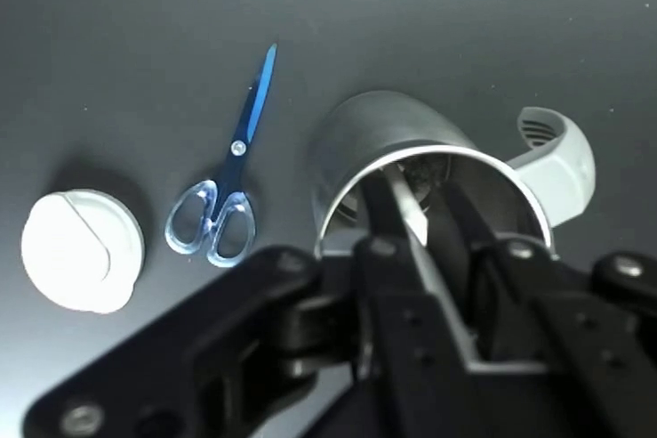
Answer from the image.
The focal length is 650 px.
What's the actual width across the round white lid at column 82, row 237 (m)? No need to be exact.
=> 0.09 m
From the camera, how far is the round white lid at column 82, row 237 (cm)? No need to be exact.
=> 46 cm
